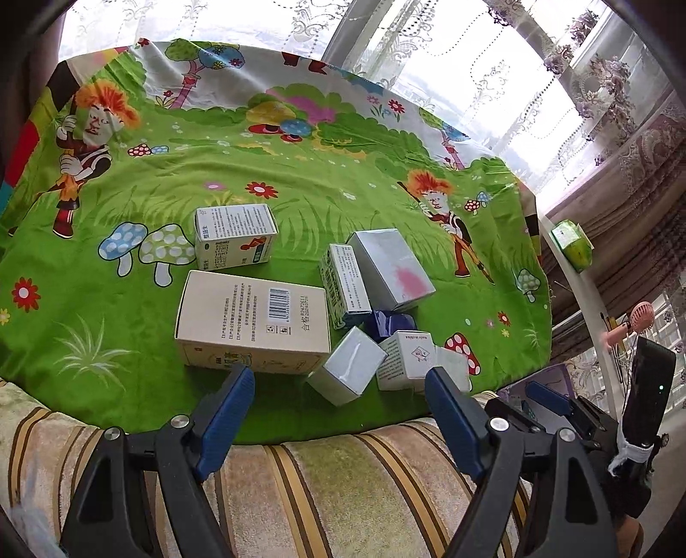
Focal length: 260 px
Which sits further from the lens, the spot at pixel (267, 268) or the spot at pixel (520, 207)?
spot at pixel (520, 207)
Which sits further from the lens, the spot at pixel (434, 270) or the spot at pixel (263, 186)?
spot at pixel (434, 270)
Which sits further from the lens, the spot at pixel (195, 188) or the spot at pixel (368, 523)?
spot at pixel (195, 188)
Depth reading at the spot at pixel (466, 380) in centimeters? Digits only.
22.3
